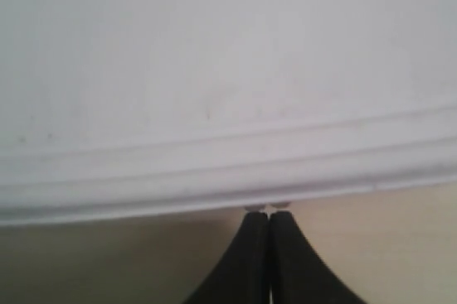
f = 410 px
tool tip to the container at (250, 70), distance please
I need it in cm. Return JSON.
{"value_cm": 7}
